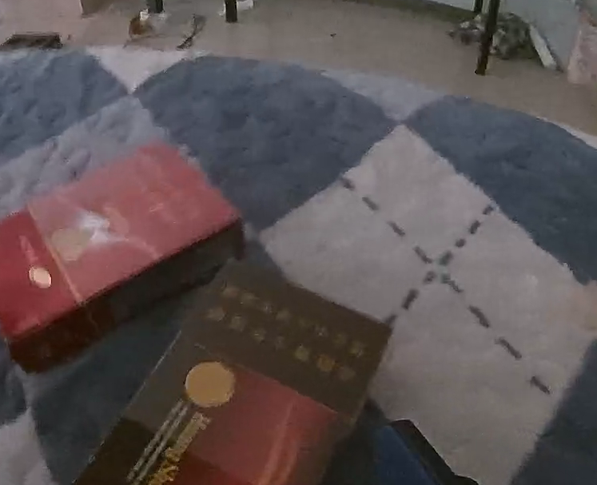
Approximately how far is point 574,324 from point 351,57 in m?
1.488

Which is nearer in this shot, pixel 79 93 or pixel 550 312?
pixel 550 312

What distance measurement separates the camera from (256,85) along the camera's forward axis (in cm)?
31.5

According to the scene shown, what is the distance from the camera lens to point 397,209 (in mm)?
242

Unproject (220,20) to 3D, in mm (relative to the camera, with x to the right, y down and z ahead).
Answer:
(-243, -810, 1676)

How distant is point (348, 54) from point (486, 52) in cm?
48.2

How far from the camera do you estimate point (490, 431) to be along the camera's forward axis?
16.3 centimetres

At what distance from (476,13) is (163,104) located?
1.941 meters

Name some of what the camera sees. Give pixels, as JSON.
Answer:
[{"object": "red box", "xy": [101, 241]}, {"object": "dark box", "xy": [236, 441]}]

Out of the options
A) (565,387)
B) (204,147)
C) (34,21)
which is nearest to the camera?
(565,387)

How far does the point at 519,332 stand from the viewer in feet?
0.633

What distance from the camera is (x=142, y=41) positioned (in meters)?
1.517

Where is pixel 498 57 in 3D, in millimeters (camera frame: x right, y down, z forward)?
(799, -700, 1715)

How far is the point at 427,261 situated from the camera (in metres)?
0.221

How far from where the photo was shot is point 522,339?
0.191 meters

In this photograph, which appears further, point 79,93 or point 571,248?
point 79,93

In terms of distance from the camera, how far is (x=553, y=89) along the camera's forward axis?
1608 mm

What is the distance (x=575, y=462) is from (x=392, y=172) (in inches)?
6.49
